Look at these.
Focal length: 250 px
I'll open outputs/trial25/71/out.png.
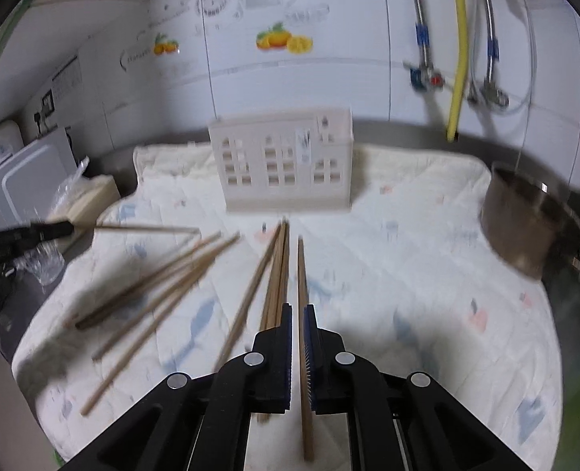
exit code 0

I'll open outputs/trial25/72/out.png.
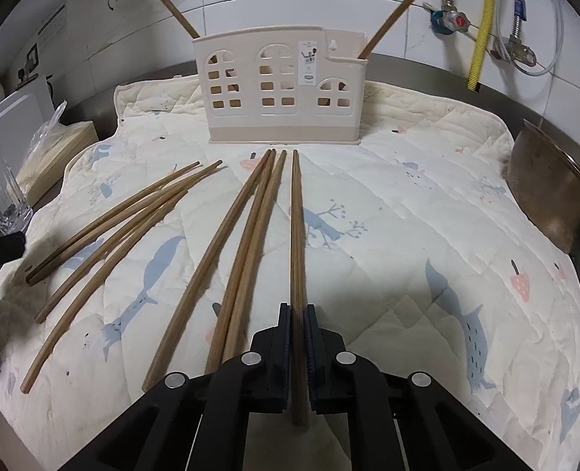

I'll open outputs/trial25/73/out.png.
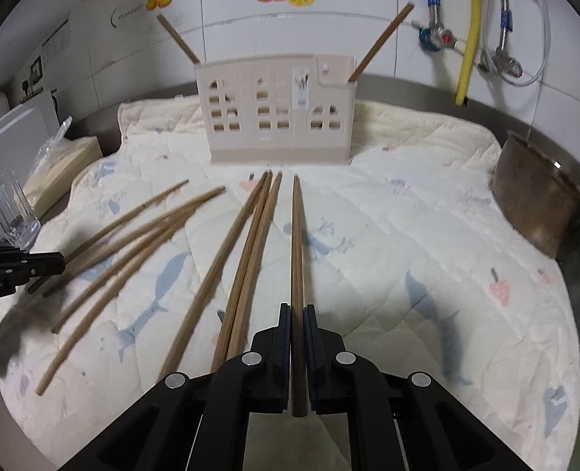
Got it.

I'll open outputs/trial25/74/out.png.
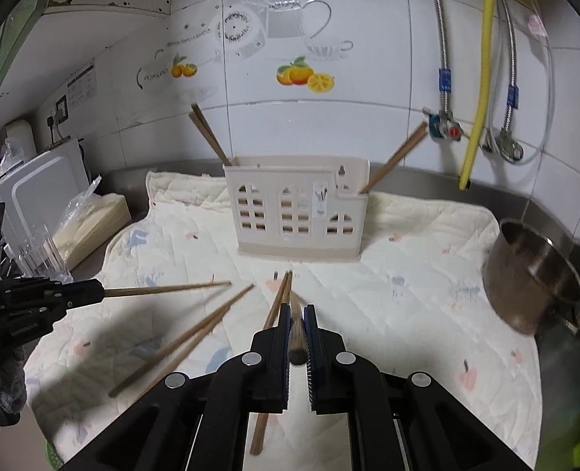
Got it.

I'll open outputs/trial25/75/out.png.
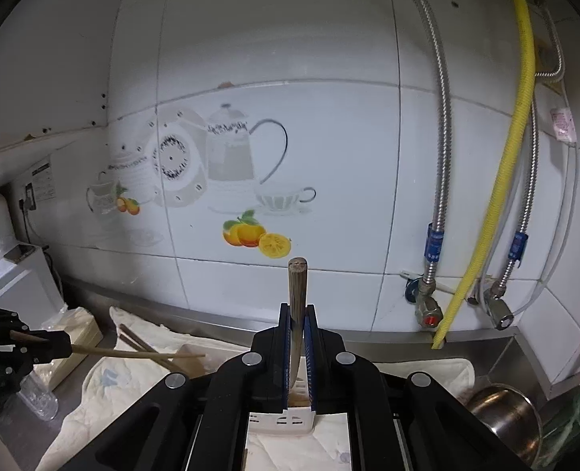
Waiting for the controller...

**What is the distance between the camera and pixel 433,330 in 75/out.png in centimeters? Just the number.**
34.4

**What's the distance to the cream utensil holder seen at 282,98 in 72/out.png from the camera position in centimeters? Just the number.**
24.3

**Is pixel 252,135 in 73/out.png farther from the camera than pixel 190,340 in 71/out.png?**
Yes.

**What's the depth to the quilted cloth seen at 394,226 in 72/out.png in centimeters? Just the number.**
17.4

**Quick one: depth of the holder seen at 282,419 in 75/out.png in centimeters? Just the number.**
26.7

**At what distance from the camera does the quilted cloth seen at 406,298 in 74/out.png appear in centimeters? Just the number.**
29.1

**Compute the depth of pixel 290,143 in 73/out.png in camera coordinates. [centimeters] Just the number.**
29.1

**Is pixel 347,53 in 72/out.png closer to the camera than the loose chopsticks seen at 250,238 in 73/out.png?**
No.

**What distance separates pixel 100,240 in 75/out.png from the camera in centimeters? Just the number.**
41.6

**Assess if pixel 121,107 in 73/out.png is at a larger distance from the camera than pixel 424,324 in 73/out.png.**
Yes.

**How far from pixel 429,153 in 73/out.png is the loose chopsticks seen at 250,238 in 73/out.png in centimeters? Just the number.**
32.1

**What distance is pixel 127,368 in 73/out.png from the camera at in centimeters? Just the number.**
11.8

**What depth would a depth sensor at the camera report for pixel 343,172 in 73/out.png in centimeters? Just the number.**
29.0

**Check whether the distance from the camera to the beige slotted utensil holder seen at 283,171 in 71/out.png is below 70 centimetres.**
Yes.

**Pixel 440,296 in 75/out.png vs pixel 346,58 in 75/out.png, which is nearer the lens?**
pixel 346,58 in 75/out.png

